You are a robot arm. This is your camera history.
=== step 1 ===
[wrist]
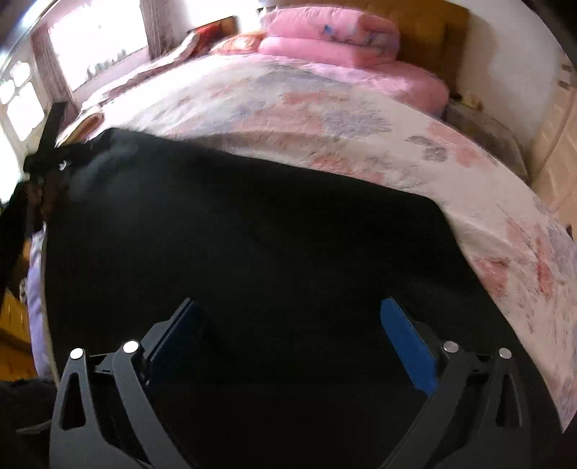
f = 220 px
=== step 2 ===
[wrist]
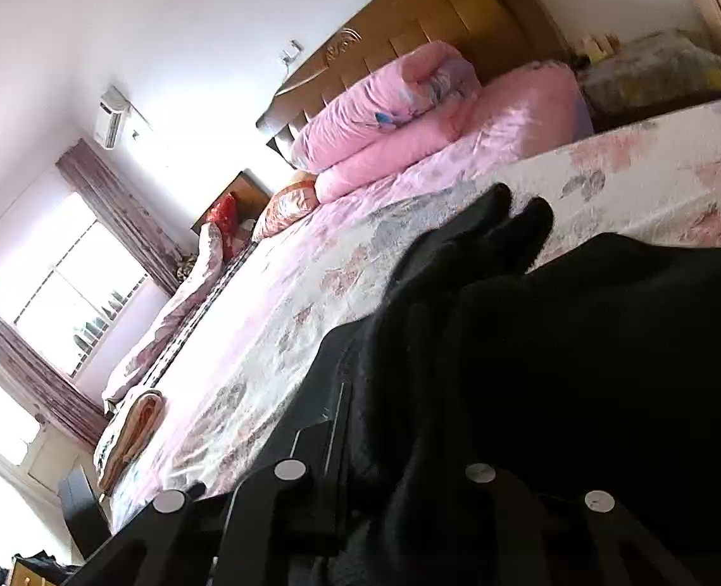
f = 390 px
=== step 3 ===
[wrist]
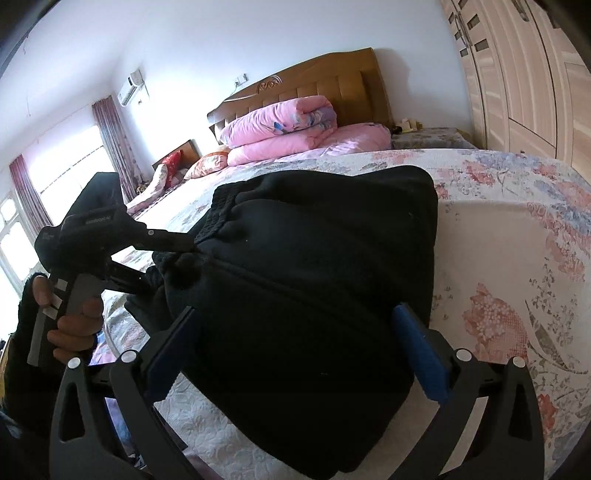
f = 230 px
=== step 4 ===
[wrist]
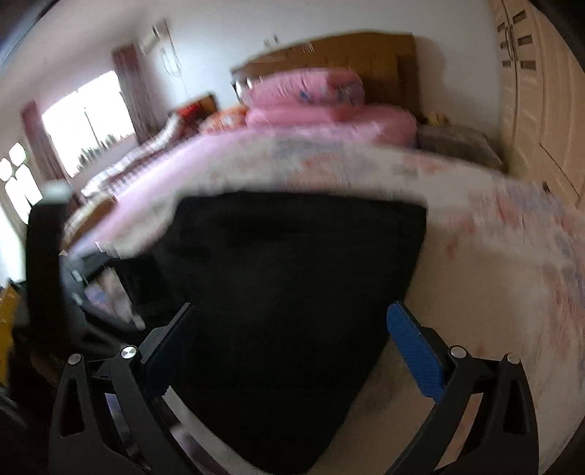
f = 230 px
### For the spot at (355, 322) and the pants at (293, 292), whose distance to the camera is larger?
the pants at (293, 292)

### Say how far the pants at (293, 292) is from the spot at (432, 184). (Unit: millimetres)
about 322 millimetres

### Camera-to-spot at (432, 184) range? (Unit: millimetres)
about 332 millimetres

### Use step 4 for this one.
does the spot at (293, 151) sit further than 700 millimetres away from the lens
nope

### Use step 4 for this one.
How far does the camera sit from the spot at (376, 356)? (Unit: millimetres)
about 135 millimetres

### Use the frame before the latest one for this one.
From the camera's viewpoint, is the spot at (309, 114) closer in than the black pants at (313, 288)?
nope

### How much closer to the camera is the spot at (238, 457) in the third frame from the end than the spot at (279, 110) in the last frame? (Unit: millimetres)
702 millimetres

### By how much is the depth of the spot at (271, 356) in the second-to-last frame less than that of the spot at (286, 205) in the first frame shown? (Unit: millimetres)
42 millimetres

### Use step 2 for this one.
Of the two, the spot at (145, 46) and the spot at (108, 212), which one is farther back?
the spot at (108, 212)

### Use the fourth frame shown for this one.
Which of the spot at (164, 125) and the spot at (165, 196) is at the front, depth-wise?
the spot at (165, 196)

